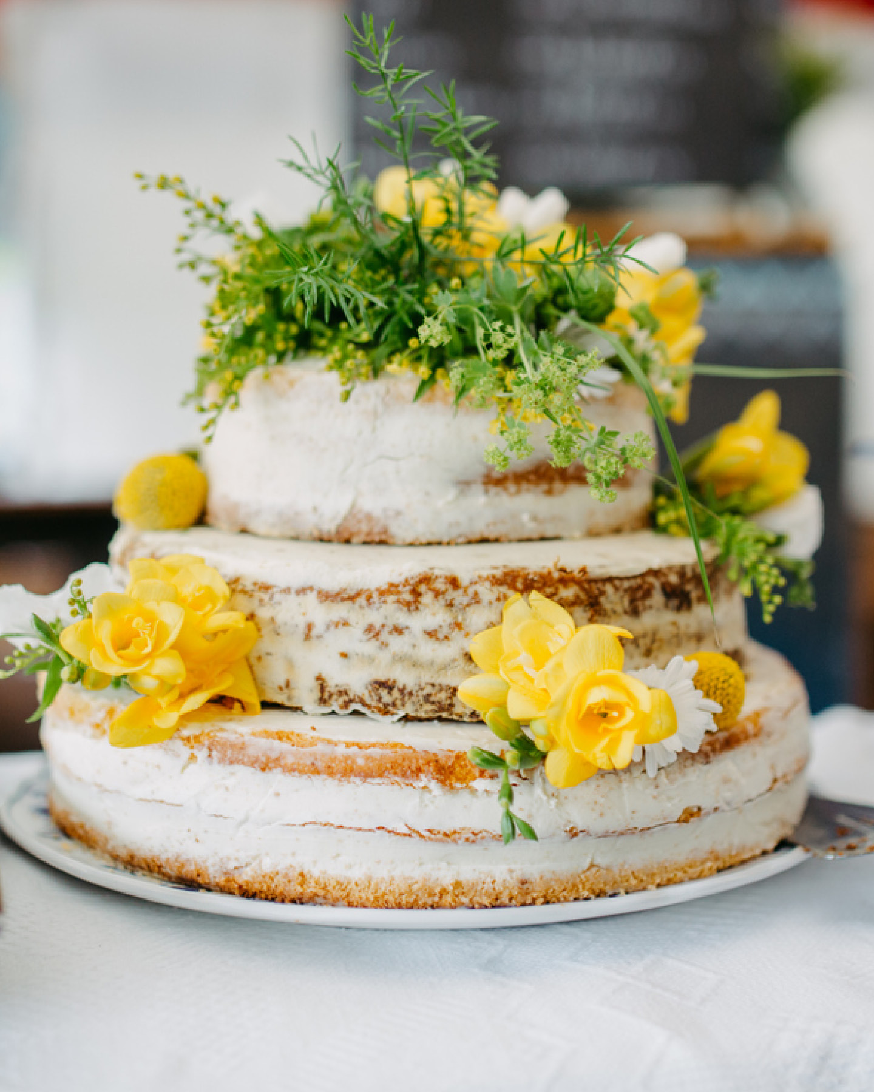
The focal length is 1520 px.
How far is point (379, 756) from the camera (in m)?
0.482
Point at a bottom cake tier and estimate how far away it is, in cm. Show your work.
Pixel: (420, 805)
Opposite edges: (54, 805), (802, 805)
Size in the image = 802 - 54 = 748 px
Real size ≈ 24.4 cm
Depth = focal length · real size / size in the image = 1520 · 24.4 / 748 = 49.6 cm
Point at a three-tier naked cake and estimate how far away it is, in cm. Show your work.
Pixel: (403, 671)
Opposite edges: (65, 688), (802, 710)
Size in the image = √((802 - 65)² + (710 - 688)²) = 737 px
Real size ≈ 24.7 cm
Depth = focal length · real size / size in the image = 1520 · 24.7 / 737 = 50.9 cm
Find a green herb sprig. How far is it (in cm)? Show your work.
Pixel: (505, 764)
Opposite edges: (502, 709), (514, 838)
Size in the image = √((514 - 502)² + (838 - 709)²) = 130 px
Real size ≈ 4.0 cm
Depth = focal length · real size / size in the image = 1520 · 4.0 / 130 = 46.8 cm
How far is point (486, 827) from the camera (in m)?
0.485
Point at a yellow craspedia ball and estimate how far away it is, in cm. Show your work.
Pixel: (162, 494)
Opposite edges: (114, 510), (206, 478)
Size in the image = √((206 - 114)² + (510 - 478)²) = 97 px
Real size ≈ 3.6 cm
Depth = focal length · real size / size in the image = 1520 · 3.6 / 97 = 56.4 cm
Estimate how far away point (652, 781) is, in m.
0.497
